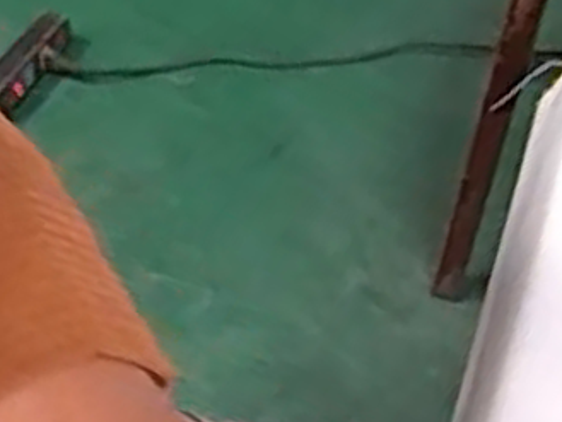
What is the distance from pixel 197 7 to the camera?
82.98 inches

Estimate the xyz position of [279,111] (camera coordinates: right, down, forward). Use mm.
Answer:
(-2, -134, 1680)

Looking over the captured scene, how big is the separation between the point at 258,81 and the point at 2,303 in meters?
1.505

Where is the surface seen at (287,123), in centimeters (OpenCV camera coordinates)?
(0.9, -11.6, 165.6)

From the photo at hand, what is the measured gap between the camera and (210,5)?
2095 mm

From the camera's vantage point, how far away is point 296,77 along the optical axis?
1730 mm

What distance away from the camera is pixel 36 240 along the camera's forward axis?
0.229 m

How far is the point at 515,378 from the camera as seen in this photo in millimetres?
380

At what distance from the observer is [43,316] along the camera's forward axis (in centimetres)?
22.0

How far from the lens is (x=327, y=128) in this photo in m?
1.651

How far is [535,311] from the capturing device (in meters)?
0.393

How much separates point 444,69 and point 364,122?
0.514ft

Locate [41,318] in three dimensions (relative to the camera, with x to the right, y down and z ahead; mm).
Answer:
(-42, 19, 219)

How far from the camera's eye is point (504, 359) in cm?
38.5

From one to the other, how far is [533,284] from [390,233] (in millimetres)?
1124
